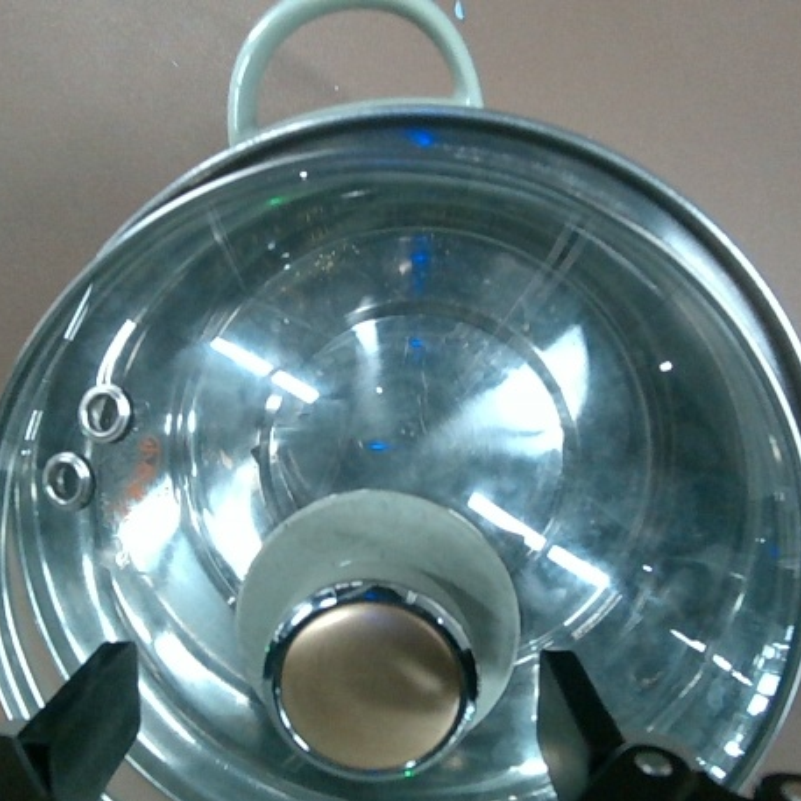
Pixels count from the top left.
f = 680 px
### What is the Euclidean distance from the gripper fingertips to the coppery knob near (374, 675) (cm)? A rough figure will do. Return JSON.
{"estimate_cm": 4}

